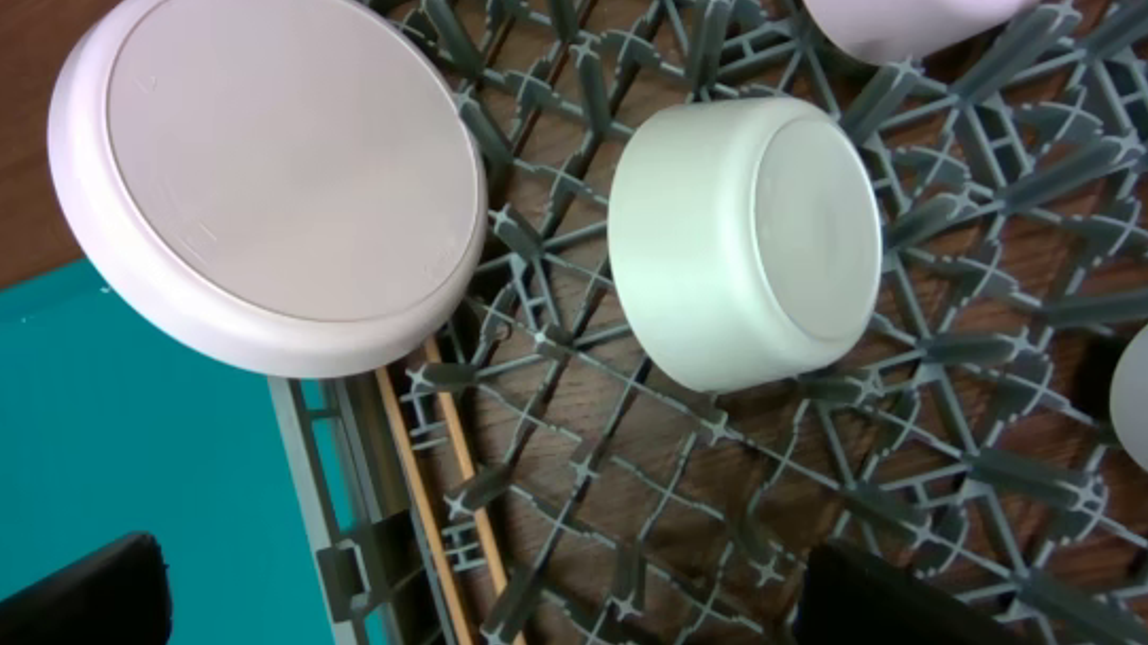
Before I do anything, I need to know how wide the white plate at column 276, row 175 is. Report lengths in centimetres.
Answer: Roughly 16.9 cm.
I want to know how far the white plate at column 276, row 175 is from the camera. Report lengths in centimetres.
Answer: It's roughly 26.5 cm from the lens.
